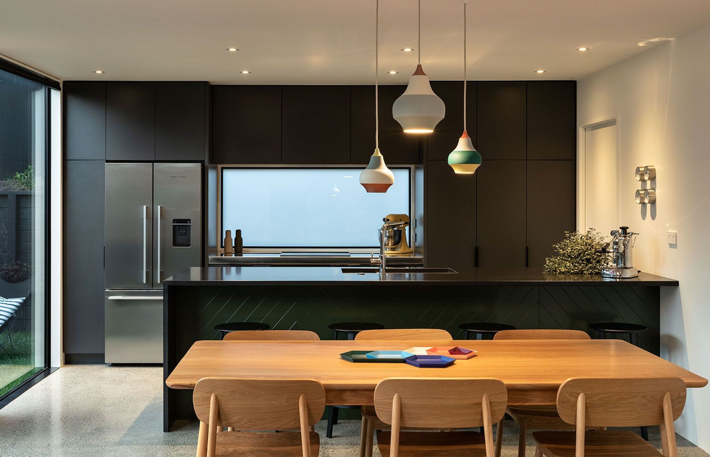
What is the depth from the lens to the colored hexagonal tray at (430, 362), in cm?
274.2
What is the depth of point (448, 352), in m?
2.934
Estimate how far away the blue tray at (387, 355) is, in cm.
287.1
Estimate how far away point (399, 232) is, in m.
6.398
